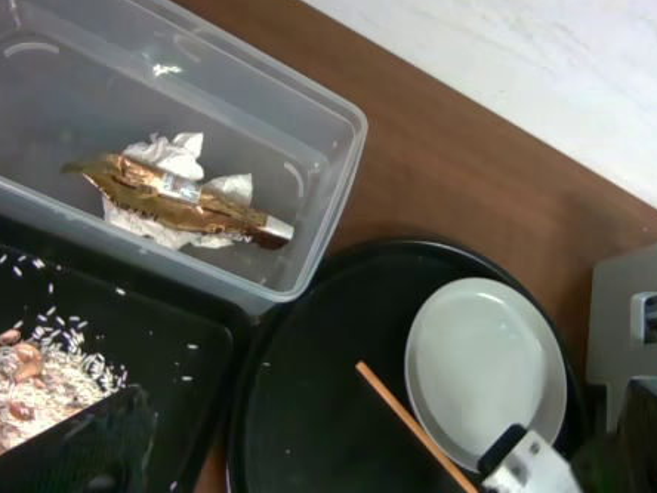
Q1. remaining fingertip advance to the white tissue at (172, 156)? Report lengths in inches.
A1. 11.8 inches

Q2. remaining fingertip advance to the shallow black tray at (323, 447)? Report lengths in inches.
A2. 8.5 inches

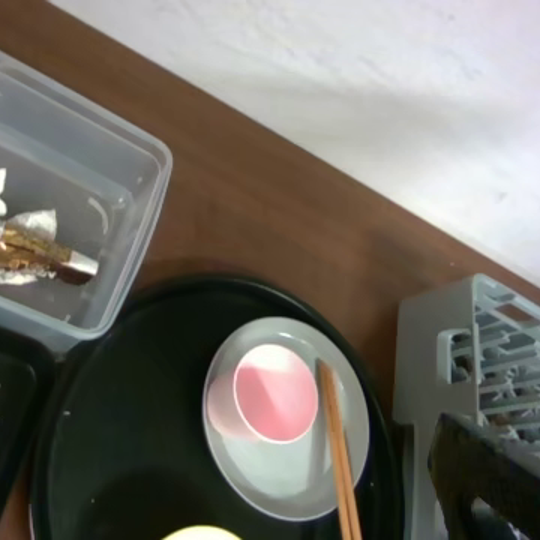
Q3. remaining fingertip advance to the wooden chopstick? Report lengths in inches.
A3. 12.8 inches

Q4. remaining fingertip advance to the shallow black tray at (129, 482)? Report lengths in inches.
A4. 8.5 inches

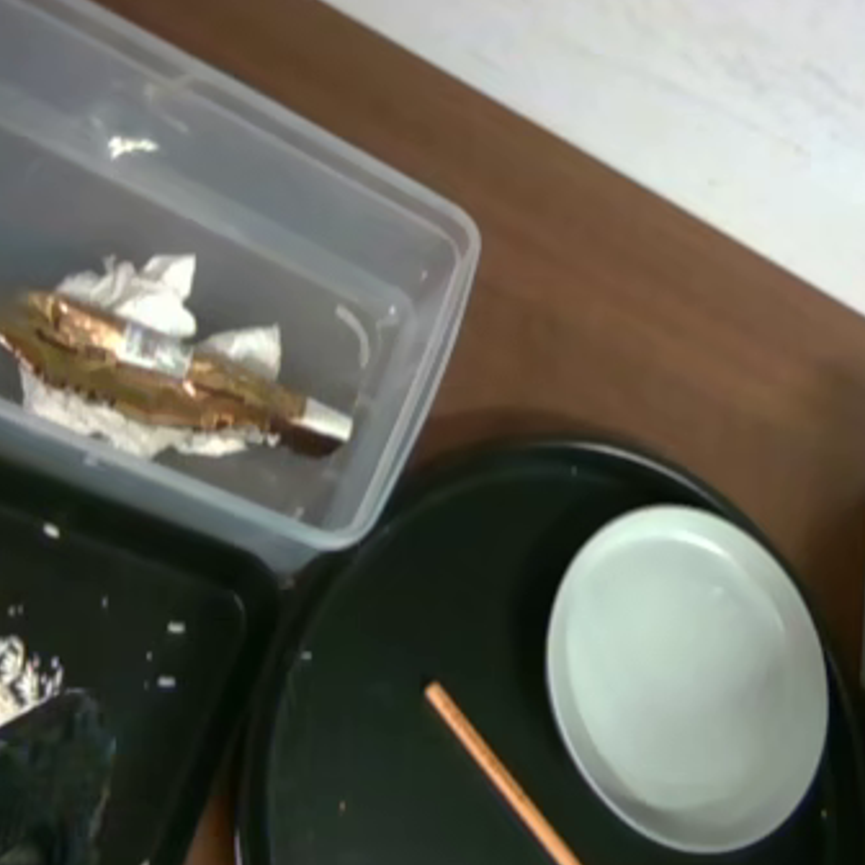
Q5. remaining fingertip advance to the white tissue at (142, 294)? Report lengths in inches.
A5. 11.8 inches

Q6. remaining fingertip advance to the wooden chopstick? Report lengths in inches.
A6. 10.0 inches

